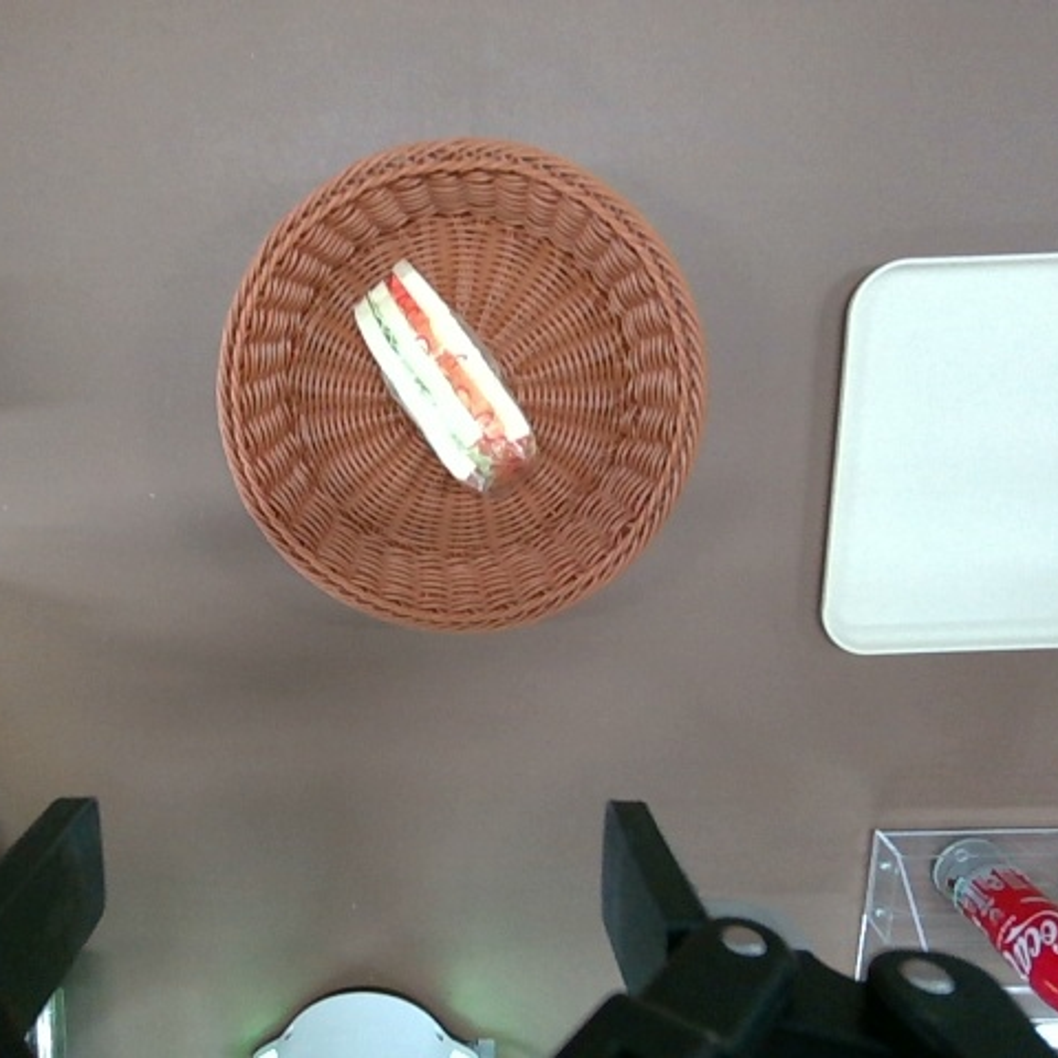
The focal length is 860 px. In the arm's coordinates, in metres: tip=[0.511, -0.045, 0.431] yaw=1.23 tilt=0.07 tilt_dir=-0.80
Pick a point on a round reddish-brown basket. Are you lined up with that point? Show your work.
Round reddish-brown basket: at (305, 439)
Going straight down, the gripper lands at: (420, 476)
Gap right in the picture ≈ -0.076 m
Gap up in the picture ≈ 0.025 m
Picture right, in the arm's axes = (cos(yaw), sin(yaw)) = (cos(1.23), sin(1.23)) = (0.334, 0.942)
Picture up, in the arm's axes = (-sin(yaw), cos(yaw)) = (-0.942, 0.334)
Move = gap right × picture right + gap up × picture up = -0.076 × (0.334, 0.942) + 0.025 × (-0.942, 0.334) = (-0.049, -0.063) m
Goal = tip + move = (0.511, -0.045) + (-0.049, -0.063) = (0.462, -0.108) m
Distance to move = √((-0.049)² + (-0.063)²) = 0.080 m
Lined up (within 0.02 m)? 0.080 ≥ 0.02, so no
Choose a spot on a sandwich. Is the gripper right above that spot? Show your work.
Sandwich: at (444, 373)
Going straight down, the gripper lands at: (420, 476)
Gap right in the picture ≈ 0.015 m
Gap up in the picture ≈ 0.070 m
Picture right, in the arm's axes = (cos(yaw), sin(yaw)) = (cos(1.23), sin(1.23)) = (0.334, 0.942)
Picture up, in the arm's axes = (-sin(yaw), cos(yaw)) = (-0.942, 0.334)
Move = gap right × picture right + gap up × picture up = 0.015 × (0.334, 0.942) + 0.070 × (-0.942, 0.334) = (-0.061, 0.038) m
Goal = tip + move = (0.511, -0.045) + (-0.061, 0.038) = (0.450, -0.007) m
Distance to move = √((-0.061)² + 0.038²) = 0.072 m
Lined up (within 0.02 m)? 0.072 ≥ 0.02, so no
